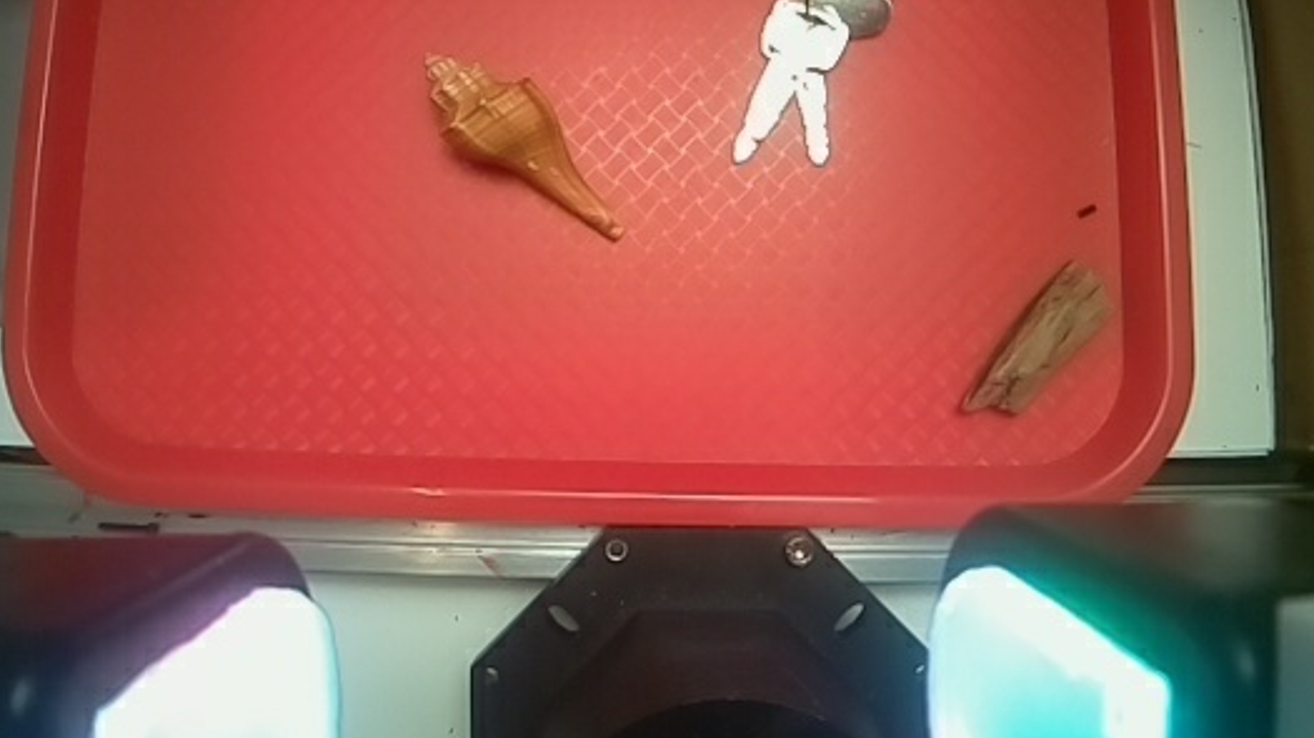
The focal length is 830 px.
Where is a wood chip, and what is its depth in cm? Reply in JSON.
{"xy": [1039, 341], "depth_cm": 28.5}
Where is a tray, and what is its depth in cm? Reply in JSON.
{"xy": [596, 481], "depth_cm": 28.2}
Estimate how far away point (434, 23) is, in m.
0.305
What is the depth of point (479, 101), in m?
0.286
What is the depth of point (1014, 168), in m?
0.299
